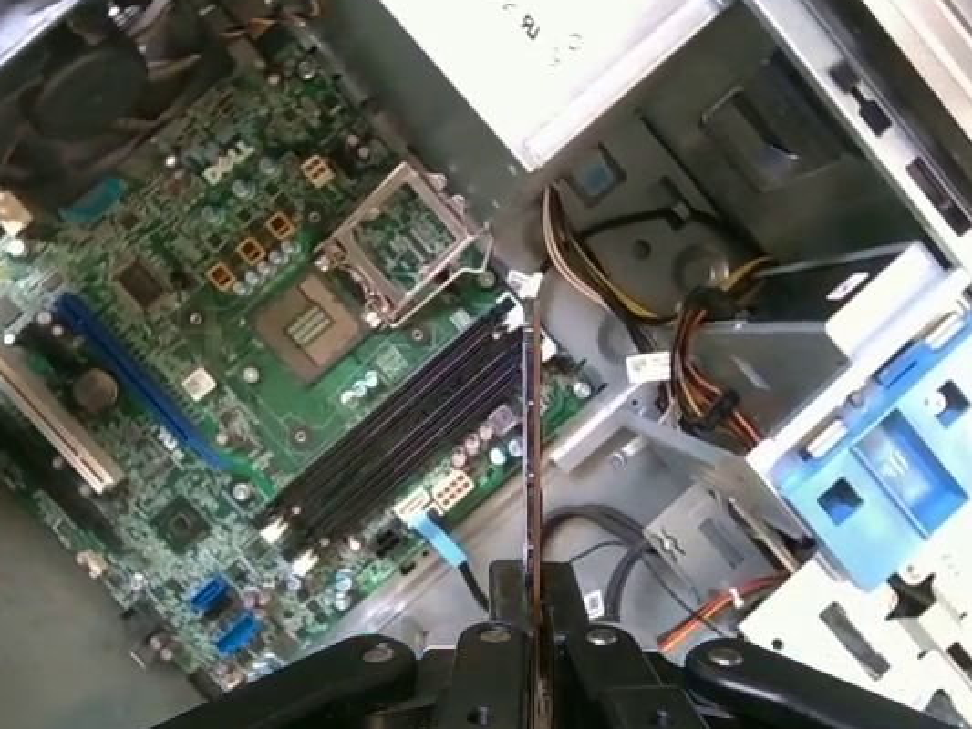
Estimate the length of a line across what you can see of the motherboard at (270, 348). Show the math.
Real size ≈ 25.0 cm
Opposite edges: (54, 533), (450, 196)
Apparent size = √((450 - 54)² + (533 - 196)²) = 520 px
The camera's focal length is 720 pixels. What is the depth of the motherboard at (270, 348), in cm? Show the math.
Depth = focal length · real size / apparent size = 720 · 25.0 / 520 = 34.6 cm
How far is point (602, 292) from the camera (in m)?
0.357
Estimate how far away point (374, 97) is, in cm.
34.1
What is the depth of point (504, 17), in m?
0.208
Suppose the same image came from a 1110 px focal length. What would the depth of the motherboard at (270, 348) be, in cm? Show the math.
Depth = focal length · real size / apparent size = 1110 · 25.0 / 520 = 53.4 cm
